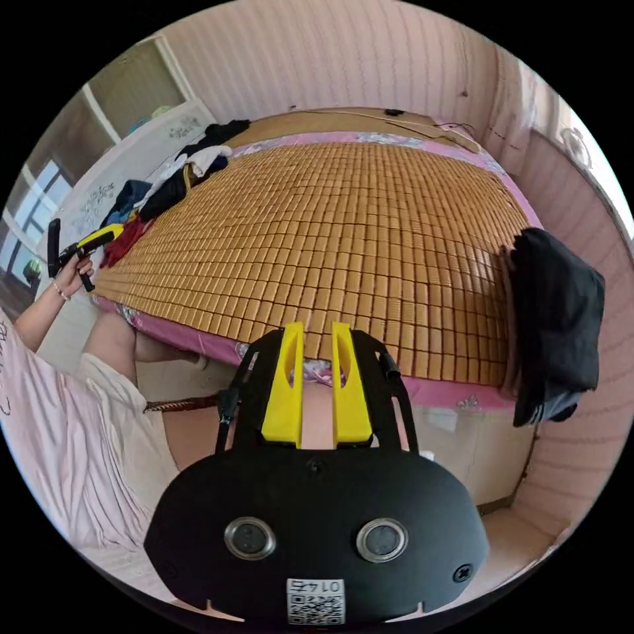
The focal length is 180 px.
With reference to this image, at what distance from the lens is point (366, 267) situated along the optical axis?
0.308 metres

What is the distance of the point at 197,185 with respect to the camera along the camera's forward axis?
1.871 feet

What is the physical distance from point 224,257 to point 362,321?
327 millimetres

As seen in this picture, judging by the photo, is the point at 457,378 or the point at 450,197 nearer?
the point at 457,378

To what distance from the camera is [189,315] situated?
0.330 m

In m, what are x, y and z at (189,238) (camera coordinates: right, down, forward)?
(-0.371, -0.243, 0.424)

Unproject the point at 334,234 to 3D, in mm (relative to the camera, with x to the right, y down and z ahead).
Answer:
(32, -176, 343)

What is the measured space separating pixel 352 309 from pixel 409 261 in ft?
0.470

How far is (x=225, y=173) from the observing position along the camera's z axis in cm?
56.5

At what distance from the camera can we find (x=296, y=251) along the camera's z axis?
1.122ft

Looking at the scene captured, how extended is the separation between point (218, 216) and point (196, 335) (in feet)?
1.171

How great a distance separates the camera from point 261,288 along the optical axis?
0.323 metres

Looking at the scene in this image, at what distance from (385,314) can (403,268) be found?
3.85 inches

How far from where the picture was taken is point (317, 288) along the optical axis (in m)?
0.312

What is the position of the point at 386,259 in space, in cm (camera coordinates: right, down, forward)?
(12.1, -11.5, 30.8)

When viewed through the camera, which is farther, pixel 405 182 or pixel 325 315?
pixel 405 182

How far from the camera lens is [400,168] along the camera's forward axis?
16.28 inches

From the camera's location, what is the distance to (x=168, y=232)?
18.62 inches

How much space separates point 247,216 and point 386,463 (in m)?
0.529

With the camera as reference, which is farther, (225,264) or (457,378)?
(225,264)

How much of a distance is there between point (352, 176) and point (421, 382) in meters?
0.531
